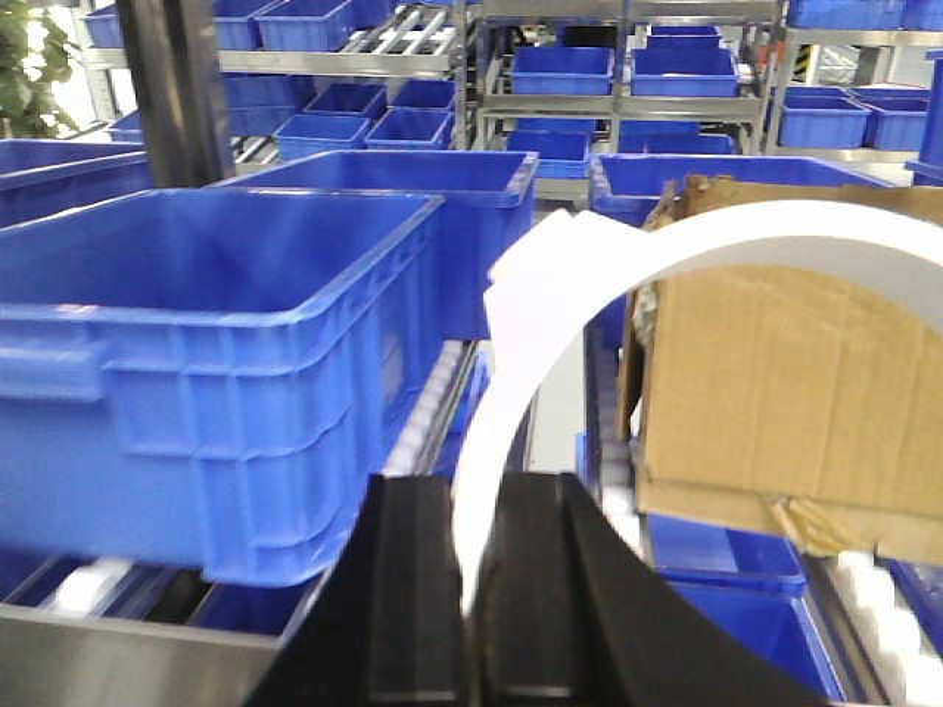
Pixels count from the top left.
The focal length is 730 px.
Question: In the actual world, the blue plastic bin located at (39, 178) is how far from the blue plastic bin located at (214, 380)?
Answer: 66.2 centimeters.

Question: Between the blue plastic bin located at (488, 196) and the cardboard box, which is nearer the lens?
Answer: The cardboard box.

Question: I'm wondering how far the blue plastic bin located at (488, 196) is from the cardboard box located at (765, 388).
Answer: 37.9 centimeters.

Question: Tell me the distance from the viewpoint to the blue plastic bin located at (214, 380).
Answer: 37.4 centimeters.

